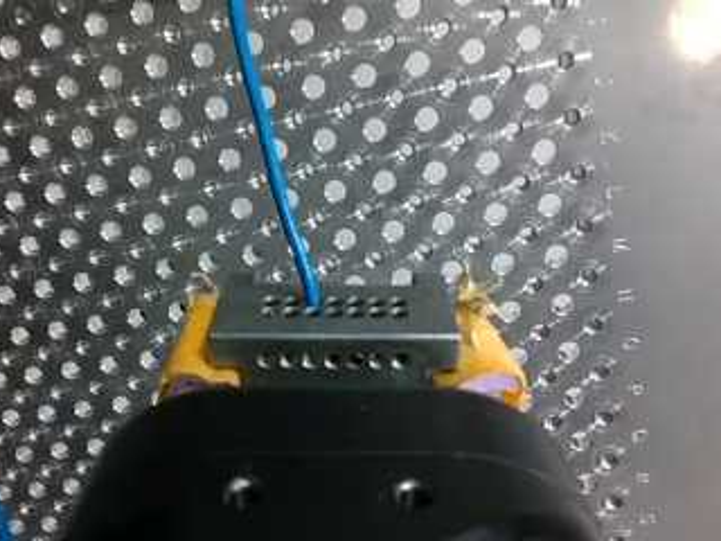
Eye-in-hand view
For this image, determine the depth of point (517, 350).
Maybe 11 in.

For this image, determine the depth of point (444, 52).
Maybe 10 in.

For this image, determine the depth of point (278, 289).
Maybe 5 in.

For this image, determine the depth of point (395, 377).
Maybe 5 in.

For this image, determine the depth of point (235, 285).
Maybe 5 in.

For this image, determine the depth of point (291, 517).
Maybe 3 in.

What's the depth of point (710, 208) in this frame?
I'd say 10 in.

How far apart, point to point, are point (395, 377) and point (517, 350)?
Close to 7 in.

